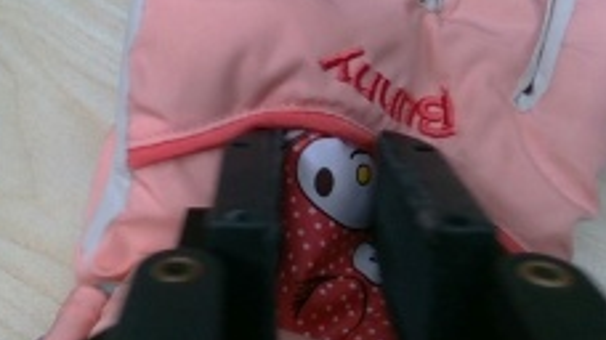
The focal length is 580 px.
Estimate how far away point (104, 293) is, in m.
0.101
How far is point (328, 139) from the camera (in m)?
0.097
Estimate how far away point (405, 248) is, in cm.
7.8
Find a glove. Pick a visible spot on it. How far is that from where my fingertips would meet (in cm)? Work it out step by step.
Where the fingertips would meet: pixel (313, 168), depth ≈ 11.2 cm
Glove: pixel (349, 11), depth ≈ 10.3 cm
Ahead = object depth - fingertip depth = 10.3 - 11.2 = -0.9 cm
Right of the fingertips ≈ 0.6 cm
Down from the fingertips ≈ -2.8 cm
Distance = √(ahead² + right² + down²) = √((-0.9)² + 0.6² + (-2.8)²) = 3.0 cm
